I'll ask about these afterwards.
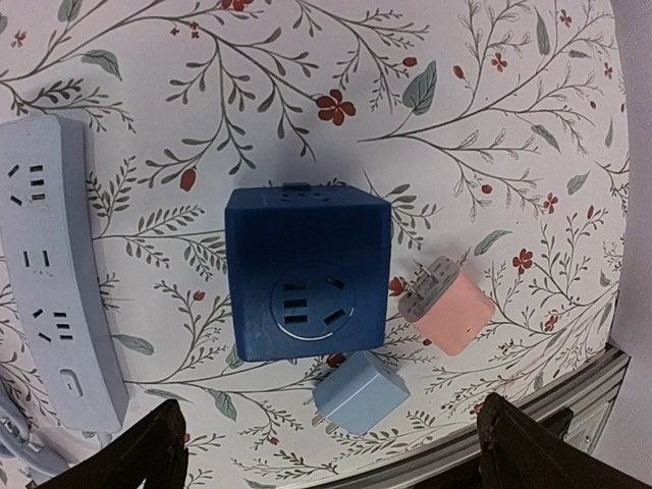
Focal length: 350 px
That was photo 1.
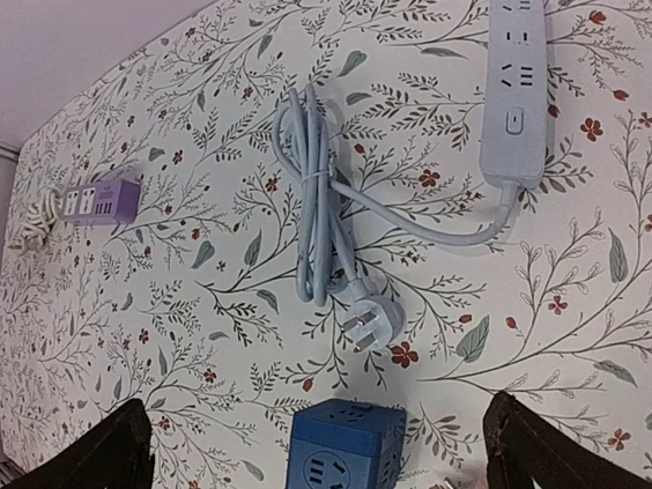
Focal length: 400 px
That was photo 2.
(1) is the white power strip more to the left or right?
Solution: Right
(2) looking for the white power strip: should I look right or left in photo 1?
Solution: Left
